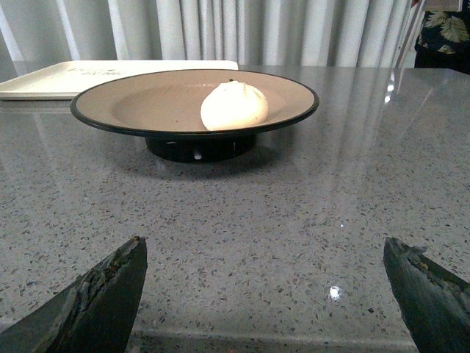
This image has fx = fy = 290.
> Is the plate near (156,106) further left than the gripper is?
A: No
B: Yes
B
> Measured only along the gripper's pointing direction, how far away from the fingertips is the plate near (156,106)?
A: 367 millimetres
B: 240 millimetres
B
